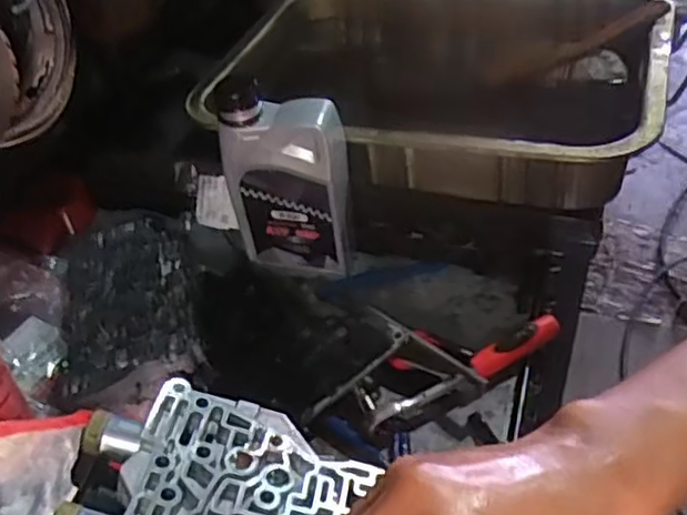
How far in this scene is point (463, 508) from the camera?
0.882 feet

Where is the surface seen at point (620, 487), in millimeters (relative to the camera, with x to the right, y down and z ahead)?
(110, 92, 294)

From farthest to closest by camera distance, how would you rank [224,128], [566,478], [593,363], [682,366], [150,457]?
[593,363] > [224,128] > [150,457] > [682,366] > [566,478]

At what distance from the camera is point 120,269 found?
78.9 cm

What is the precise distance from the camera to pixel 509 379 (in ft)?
2.156

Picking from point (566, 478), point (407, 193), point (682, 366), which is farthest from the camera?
point (407, 193)

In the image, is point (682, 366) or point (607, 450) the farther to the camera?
point (682, 366)

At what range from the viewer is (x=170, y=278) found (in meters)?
0.765

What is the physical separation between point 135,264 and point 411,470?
0.570 metres

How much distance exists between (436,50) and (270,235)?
0.536m

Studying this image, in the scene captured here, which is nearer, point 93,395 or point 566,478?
point 566,478

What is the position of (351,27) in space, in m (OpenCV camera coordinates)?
(0.011, -0.348, 1.095)

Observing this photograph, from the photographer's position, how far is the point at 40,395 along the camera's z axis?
697mm

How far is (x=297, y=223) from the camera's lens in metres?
0.737

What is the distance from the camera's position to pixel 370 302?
75.3 centimetres

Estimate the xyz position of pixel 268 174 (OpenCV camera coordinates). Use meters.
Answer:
(-0.073, -0.080, 0.698)

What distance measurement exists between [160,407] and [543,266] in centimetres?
45.2

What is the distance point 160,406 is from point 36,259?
478 mm

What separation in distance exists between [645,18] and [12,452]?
0.764 m

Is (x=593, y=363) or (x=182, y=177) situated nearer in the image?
(x=182, y=177)

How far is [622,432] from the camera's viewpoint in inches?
12.16

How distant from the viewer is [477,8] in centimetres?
94.0

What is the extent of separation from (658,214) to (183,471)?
1732 mm
